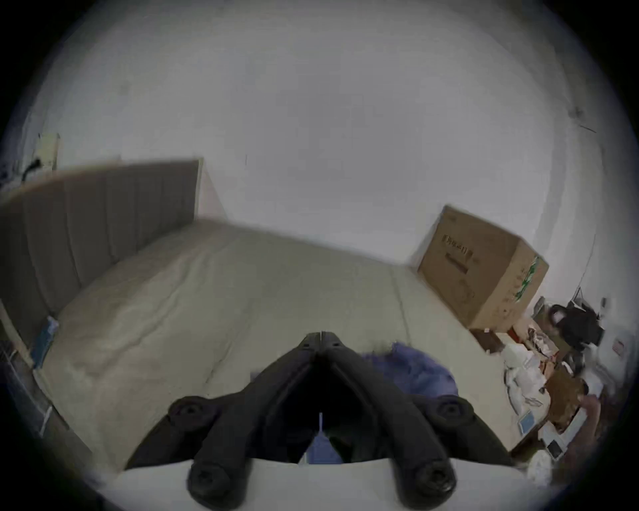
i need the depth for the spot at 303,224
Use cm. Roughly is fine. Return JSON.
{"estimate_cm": 108}
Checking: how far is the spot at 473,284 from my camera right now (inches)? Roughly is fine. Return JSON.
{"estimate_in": 28}
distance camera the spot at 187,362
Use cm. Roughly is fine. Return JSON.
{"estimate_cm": 29}
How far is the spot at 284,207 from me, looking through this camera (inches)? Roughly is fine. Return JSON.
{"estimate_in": 41}
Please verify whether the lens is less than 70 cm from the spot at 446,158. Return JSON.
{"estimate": false}
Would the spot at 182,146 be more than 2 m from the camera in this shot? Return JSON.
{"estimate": false}
